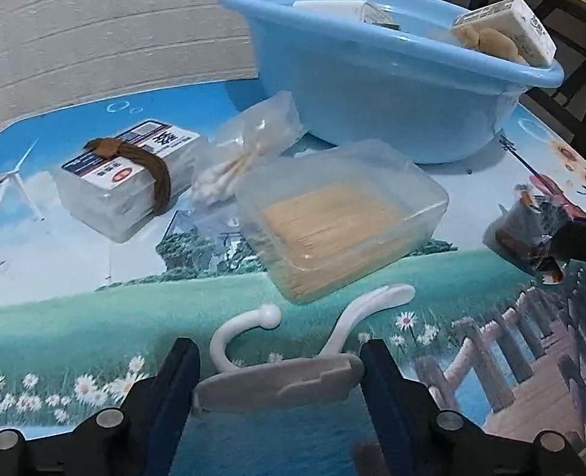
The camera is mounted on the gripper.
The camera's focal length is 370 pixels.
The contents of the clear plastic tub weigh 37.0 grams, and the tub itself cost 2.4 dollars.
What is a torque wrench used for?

It is used to tighten a bolt or nut to a set amount of turning force.

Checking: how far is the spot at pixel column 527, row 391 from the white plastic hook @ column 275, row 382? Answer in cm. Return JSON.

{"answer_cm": 11.6}

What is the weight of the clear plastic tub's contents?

37.0 grams

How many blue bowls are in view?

Just one

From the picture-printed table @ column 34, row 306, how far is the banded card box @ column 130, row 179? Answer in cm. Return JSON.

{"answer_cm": 7.7}

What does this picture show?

A gripper holds a white, two-pronged plastic piece above a picture-printed table with a blue bowl and assorted packaging on it.

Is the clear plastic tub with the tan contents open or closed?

Closed

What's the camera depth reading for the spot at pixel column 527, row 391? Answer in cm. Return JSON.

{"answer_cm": 13.2}

